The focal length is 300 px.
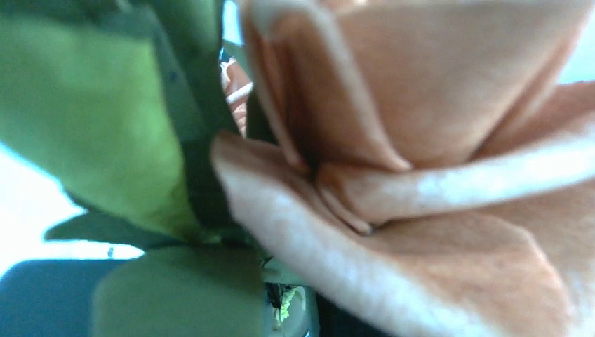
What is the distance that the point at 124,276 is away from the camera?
0.03 meters

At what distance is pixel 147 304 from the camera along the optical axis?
0.03 meters

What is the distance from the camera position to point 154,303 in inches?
1.25

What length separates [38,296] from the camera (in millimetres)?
31

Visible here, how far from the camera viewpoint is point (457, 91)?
62 mm

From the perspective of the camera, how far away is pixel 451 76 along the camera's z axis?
6.2 cm

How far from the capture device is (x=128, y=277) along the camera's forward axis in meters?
0.03

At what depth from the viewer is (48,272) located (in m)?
0.03
